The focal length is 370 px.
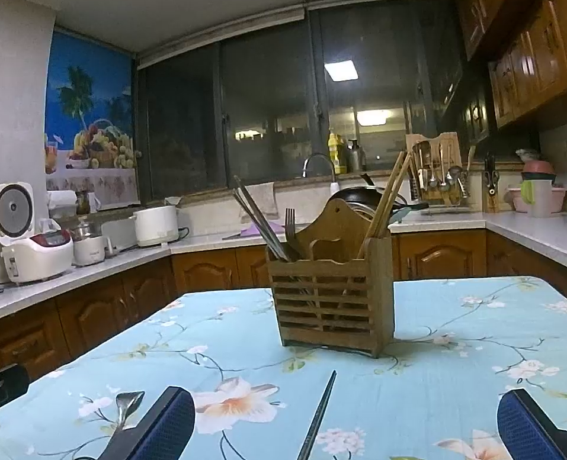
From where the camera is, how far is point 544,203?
1161 millimetres

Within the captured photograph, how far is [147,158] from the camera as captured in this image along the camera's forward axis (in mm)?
2494

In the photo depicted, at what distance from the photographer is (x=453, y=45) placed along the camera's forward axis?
193.7 centimetres

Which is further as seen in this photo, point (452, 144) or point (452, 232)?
point (452, 144)

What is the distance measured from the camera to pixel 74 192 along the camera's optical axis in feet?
5.689

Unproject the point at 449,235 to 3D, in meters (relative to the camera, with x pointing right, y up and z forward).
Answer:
(0.607, -0.008, 1.245)

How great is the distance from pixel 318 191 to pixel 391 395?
1843mm

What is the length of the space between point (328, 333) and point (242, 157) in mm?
2131

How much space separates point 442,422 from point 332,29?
2436mm

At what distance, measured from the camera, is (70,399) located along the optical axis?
1.156 feet

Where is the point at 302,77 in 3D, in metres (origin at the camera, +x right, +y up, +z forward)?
(0.093, 1.004, 2.256)

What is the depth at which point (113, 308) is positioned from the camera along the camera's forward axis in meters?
1.394

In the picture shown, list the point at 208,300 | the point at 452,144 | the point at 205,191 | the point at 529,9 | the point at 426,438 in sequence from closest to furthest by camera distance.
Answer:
the point at 426,438, the point at 208,300, the point at 529,9, the point at 452,144, the point at 205,191

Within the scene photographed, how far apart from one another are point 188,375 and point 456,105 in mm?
2144

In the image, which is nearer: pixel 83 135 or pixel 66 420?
pixel 66 420

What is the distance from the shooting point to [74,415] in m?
0.313

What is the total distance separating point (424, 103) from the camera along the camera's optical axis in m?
2.042
